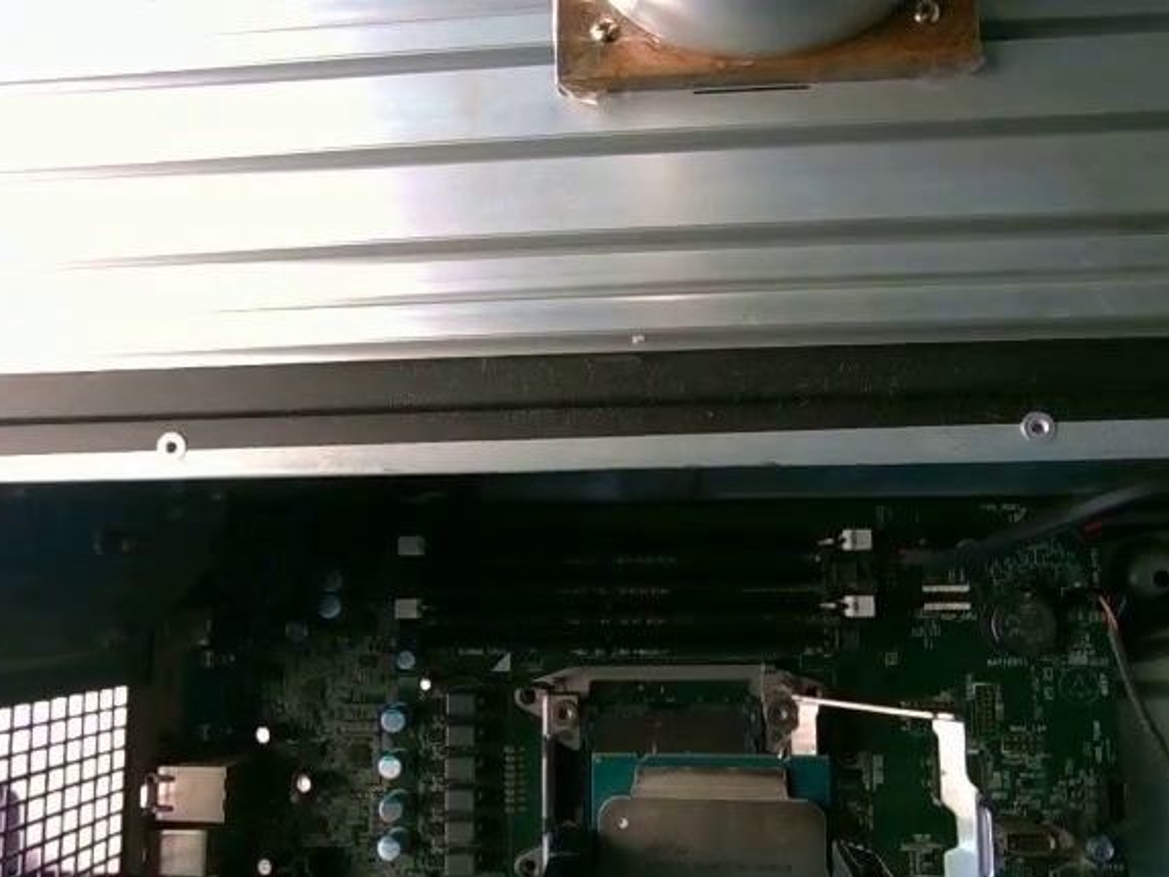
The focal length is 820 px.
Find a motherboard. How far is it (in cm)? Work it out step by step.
Location: (433, 678)
Edge pixels: (188, 724), (1115, 734)
Apparent size = sqrt((1115 - 188)^2 + (734 - 724)^2) = 927 px
Real size ≈ 30.3 cm
Distance from the camera = focal length * real size / apparent size = 820 * 30.3 / 927 = 26.8 cm
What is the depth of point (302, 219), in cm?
31.6
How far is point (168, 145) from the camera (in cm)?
32.3
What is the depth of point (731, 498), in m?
0.270
